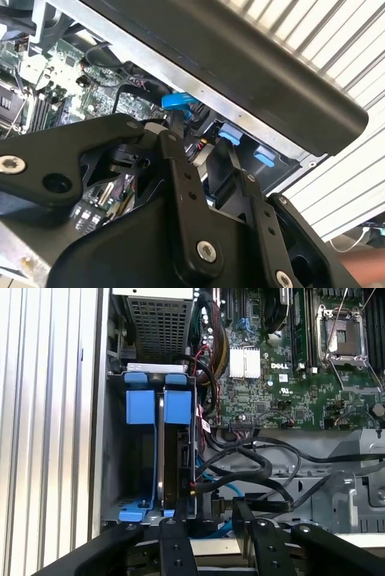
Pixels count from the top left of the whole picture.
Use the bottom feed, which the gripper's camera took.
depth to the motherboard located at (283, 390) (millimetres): 342
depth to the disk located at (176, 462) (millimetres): 189
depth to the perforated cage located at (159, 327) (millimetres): 226
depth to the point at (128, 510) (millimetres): 175
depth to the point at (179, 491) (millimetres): 183
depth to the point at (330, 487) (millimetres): 219
